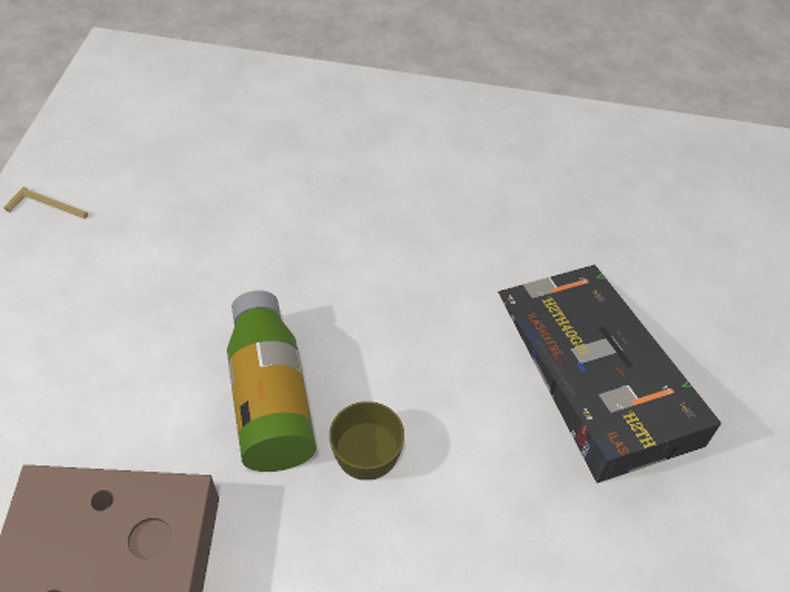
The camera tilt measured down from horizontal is 54 degrees.
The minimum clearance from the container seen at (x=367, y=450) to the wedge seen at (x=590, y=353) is 0.101 m.
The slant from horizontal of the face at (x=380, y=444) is 0 degrees.
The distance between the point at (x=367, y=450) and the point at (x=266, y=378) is 0.077 m.
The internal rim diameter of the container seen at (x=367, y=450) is 0.042 m.
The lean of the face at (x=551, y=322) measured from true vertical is 78 degrees.
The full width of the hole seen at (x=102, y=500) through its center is 0.012 m.
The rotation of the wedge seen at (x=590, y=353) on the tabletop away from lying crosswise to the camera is 71 degrees.
